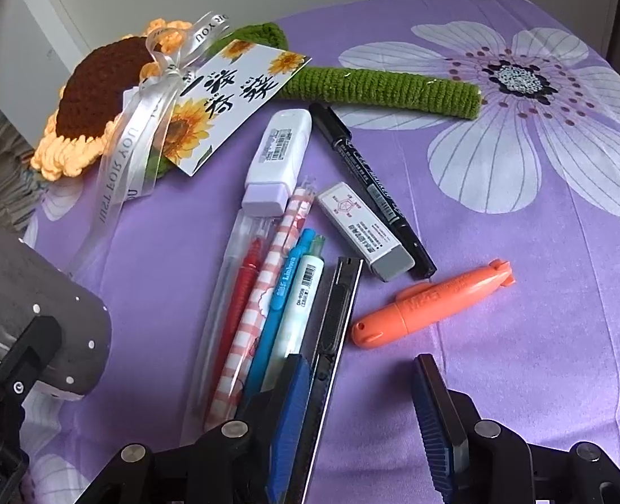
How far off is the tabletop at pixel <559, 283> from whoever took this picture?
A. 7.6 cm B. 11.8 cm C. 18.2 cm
B
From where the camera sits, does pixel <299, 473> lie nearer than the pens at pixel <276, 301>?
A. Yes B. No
A
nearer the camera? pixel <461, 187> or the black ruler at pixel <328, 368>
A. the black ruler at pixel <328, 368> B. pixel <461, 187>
A
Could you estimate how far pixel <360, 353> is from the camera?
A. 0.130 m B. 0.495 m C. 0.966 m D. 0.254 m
A
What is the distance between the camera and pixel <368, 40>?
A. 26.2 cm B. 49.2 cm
A
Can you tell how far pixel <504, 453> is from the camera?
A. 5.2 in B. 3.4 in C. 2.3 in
C
